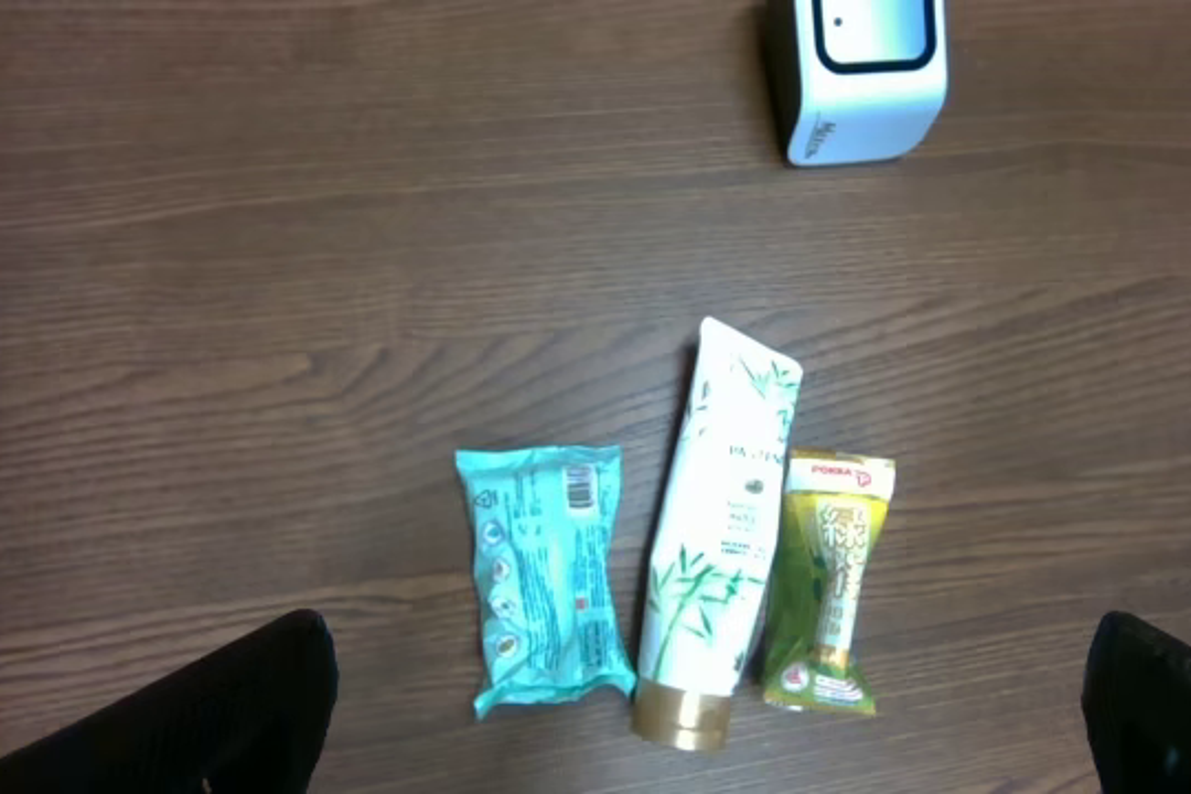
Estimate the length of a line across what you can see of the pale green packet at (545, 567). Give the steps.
Physical span ≈ 12.6 cm
Edge pixels: (537, 449), (556, 702)
Span in pixels = sqrt((556 - 537)^2 + (702 - 449)^2) = 254 px
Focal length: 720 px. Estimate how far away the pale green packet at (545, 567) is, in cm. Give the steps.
Distance from the camera = focal length * physical span / span in pixels = 720 * 12.6 / 254 = 35.7 cm
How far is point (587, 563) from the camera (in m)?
0.36
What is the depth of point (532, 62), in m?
0.43
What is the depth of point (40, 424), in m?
0.35
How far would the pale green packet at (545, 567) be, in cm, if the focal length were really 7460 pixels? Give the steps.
Distance from the camera = focal length * physical span / span in pixels = 7460 * 12.6 / 254 = 370.1 cm
